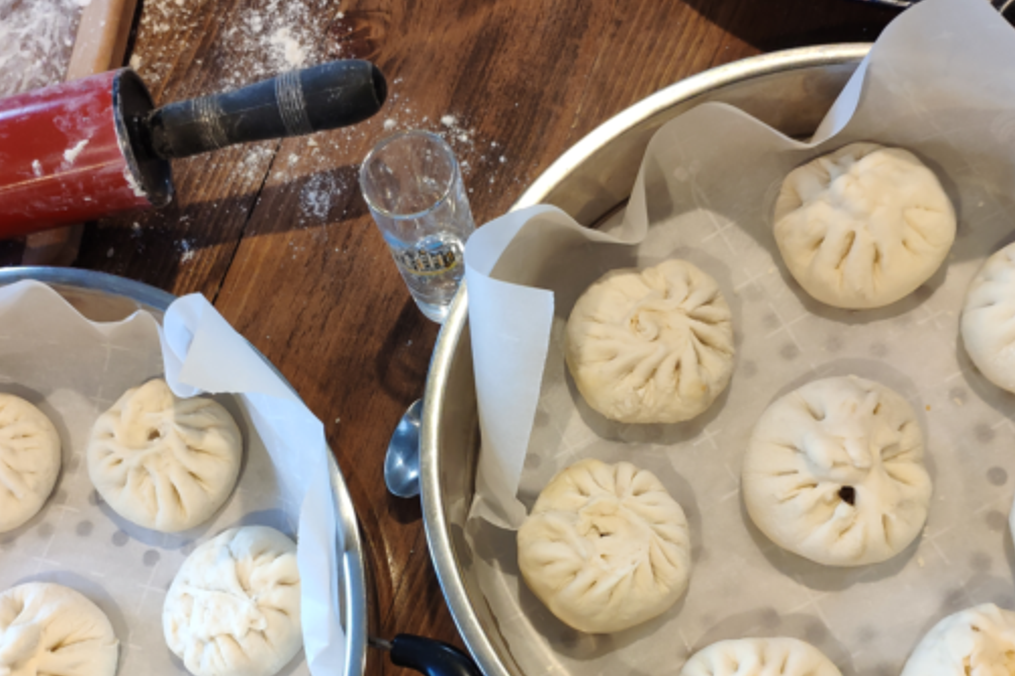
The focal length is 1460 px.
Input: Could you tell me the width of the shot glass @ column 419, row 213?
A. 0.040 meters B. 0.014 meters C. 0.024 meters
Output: A
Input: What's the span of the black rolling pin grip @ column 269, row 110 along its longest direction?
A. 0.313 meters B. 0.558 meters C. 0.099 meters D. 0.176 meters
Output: C
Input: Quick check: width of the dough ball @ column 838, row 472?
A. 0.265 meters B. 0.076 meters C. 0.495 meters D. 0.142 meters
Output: B
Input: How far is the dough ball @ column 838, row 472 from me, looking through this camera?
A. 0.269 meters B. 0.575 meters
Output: B
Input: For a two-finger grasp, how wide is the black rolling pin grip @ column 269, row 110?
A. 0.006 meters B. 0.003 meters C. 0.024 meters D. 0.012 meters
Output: C
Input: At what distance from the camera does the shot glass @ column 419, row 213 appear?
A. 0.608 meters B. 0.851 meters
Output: A
